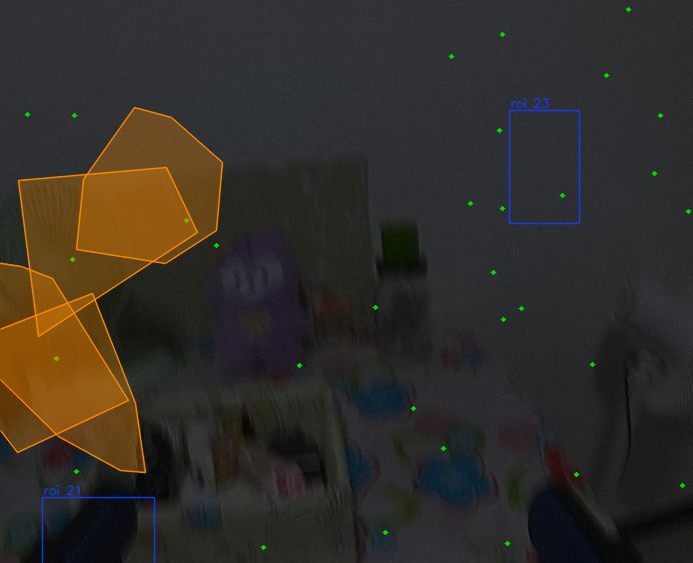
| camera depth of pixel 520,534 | 32.9 cm |
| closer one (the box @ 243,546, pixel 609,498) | the box @ 243,546 |
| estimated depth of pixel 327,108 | 70.4 cm |
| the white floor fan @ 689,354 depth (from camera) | 61.9 cm |
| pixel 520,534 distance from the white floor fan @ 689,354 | 51.7 cm |
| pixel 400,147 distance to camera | 72.5 cm |
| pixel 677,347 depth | 62.7 cm |
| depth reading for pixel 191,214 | 73.2 cm |
